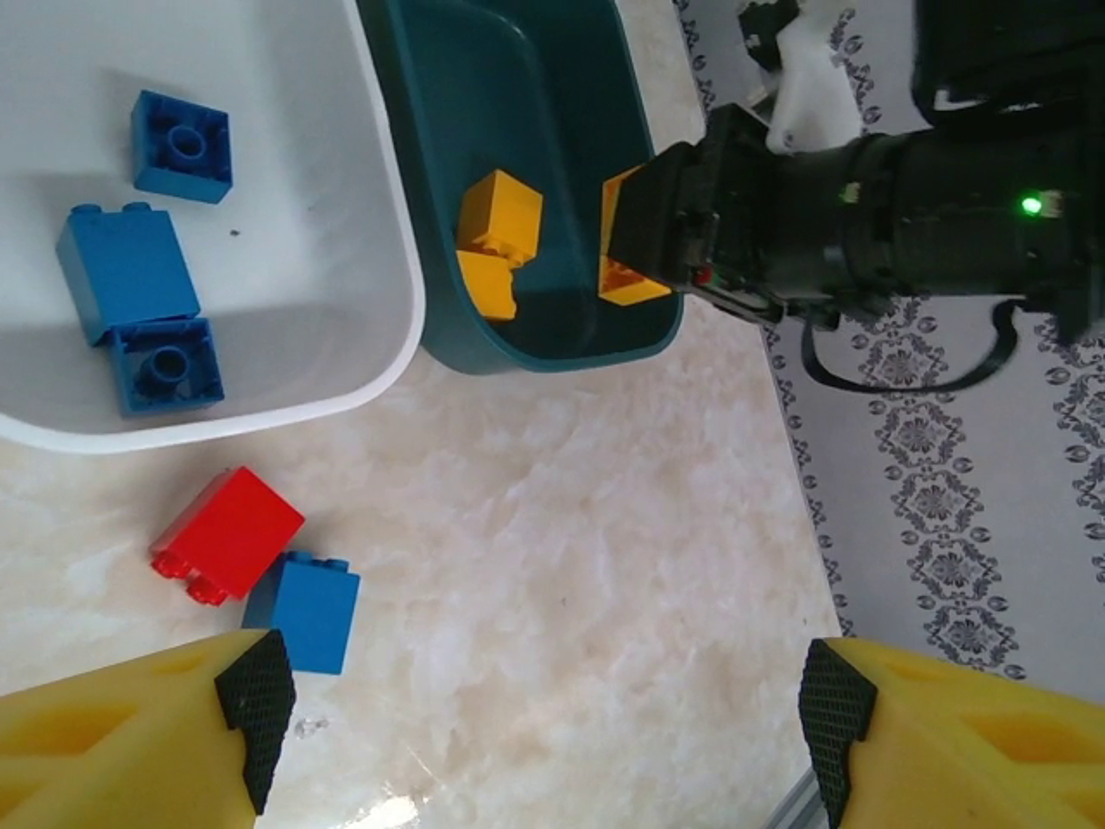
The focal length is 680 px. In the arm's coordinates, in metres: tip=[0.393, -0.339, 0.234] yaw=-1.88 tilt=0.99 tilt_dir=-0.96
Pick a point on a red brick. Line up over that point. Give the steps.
Red brick: pixel (225, 532)
Where the gripper would land: (146, 627)
Gap right in the image ≈ 0.013 m
Gap up in the image ≈ 0.034 m
Image right, in the arm's axes = (cos(yaw), sin(yaw)) = (cos(-1.88), sin(-1.88)) = (-0.304, -0.953)
Image up, in the arm's axes = (-sin(yaw), cos(yaw)) = (0.953, -0.304)
Move = gap right × image right + gap up × image up = 0.013 × (-0.304, -0.953) + 0.034 × (0.953, -0.304) = (0.028, -0.023) m
Goal = tip + move = (0.393, -0.339) + (0.028, -0.023) = (0.421, -0.362) m
Distance to move = √(0.028² + (-0.023)²) = 0.036 m
Lined up to begin with (within 0.02 m)? 0.036 ≥ 0.02, so no
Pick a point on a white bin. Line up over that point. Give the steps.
White bin: pixel (313, 225)
Where the gripper would land: (146, 627)
Gap right in the image ≈ 0.040 m
Gap up in the image ≈ 0.177 m
Image right, in the arm's axes = (cos(yaw), sin(yaw)) = (cos(-1.88), sin(-1.88)) = (-0.304, -0.953)
Image up, in the arm's axes = (-sin(yaw), cos(yaw)) = (0.953, -0.304)
Move = gap right × image right + gap up × image up = 0.040 × (-0.304, -0.953) + 0.177 × (0.953, -0.304) = (0.157, -0.092) m
Goal = tip + move = (0.393, -0.339) + (0.157, -0.092) = (0.550, -0.431) m
Distance to move = √(0.157² + (-0.092)²) = 0.182 m
Lined up to begin with (within 0.02 m)? 0.182 ≥ 0.02, so no
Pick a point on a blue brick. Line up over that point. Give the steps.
Blue brick: pixel (308, 608)
Where the gripper would land: (146, 627)
Gap right in the image ≈ 0.047 m
Gap up in the image ≈ 0.008 m
Image right, in the arm's axes = (cos(yaw), sin(yaw)) = (cos(-1.88), sin(-1.88)) = (-0.304, -0.953)
Image up, in the arm's axes = (-sin(yaw), cos(yaw)) = (0.953, -0.304)
Move = gap right × image right + gap up × image up = 0.047 × (-0.304, -0.953) + 0.008 × (0.953, -0.304) = (-0.007, -0.047) m
Goal = tip + move = (0.393, -0.339) + (-0.007, -0.047) = (0.386, -0.386) m
Distance to move = √((-0.007)² + (-0.047)²) = 0.048 m
Lined up to begin with (within 0.02 m)? 0.048 ≥ 0.02, so no
